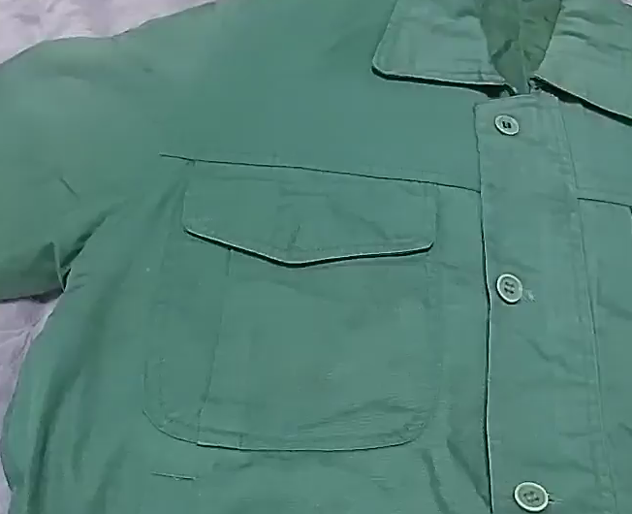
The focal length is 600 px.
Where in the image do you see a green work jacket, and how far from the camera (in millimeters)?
(363, 392), 261 millimeters

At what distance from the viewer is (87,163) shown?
349mm

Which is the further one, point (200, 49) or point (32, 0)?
point (32, 0)

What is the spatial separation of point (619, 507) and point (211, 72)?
0.336 meters

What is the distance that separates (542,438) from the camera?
24.3 centimetres

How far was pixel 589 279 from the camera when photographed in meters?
0.294

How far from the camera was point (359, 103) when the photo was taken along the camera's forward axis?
35.5cm

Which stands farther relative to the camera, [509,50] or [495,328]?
[509,50]

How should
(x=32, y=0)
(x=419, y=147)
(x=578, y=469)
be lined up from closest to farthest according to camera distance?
(x=578, y=469)
(x=419, y=147)
(x=32, y=0)

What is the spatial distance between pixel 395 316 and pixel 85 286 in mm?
158

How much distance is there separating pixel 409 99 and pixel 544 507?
24.4cm

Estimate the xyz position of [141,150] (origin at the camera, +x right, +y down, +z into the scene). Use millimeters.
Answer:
(-103, -68, 349)

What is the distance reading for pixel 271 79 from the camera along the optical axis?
0.367m

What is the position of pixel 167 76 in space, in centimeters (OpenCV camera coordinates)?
(-9.5, -12.3, 37.5)

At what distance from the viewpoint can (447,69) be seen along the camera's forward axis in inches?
14.43

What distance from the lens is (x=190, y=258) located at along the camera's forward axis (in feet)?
1.006

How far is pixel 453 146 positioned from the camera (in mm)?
337

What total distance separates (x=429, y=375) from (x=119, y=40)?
318 mm
